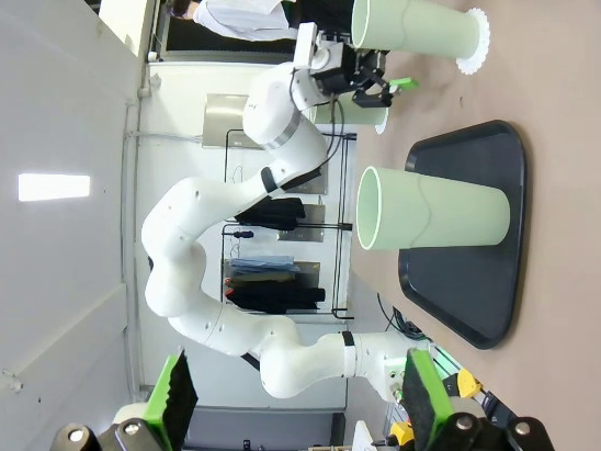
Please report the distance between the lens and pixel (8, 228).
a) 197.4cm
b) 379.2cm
a
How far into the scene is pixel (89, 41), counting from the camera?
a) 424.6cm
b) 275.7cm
b
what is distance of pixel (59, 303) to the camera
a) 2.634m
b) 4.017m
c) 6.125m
a
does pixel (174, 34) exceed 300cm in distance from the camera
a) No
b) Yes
b
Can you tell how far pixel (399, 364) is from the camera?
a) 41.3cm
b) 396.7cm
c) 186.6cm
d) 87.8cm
d
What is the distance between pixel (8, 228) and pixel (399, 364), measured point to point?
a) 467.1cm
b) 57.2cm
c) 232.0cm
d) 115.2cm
c
